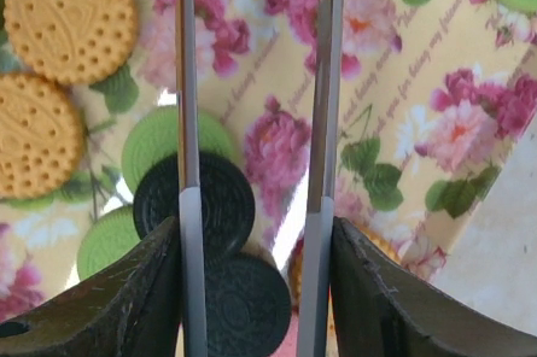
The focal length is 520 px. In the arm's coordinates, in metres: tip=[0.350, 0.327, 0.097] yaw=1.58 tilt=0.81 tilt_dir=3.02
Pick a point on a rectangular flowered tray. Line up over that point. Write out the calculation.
Rectangular flowered tray: pixel (438, 93)
Where the gripper would land: (242, 201)
Offset right in the picture ≈ 0.087 m
Offset up in the picture ≈ 0.043 m
Picture right, in the arm's axes = (cos(yaw), sin(yaw)) = (cos(1.58), sin(1.58)) = (-0.009, 1.000)
Picture up, in the arm's axes = (-sin(yaw), cos(yaw)) = (-1.000, -0.009)
Move = offset right × picture right + offset up × picture up = 0.087 × (-0.009, 1.000) + 0.043 × (-1.000, -0.009) = (-0.044, 0.087) m
Target = tip + move = (0.350, 0.327) + (-0.044, 0.087) = (0.306, 0.414) m
Length of the move = √((-0.044)² + 0.087²) = 0.097 m
Lined up already (within 0.02 m)? 0.097 ≥ 0.02, so no
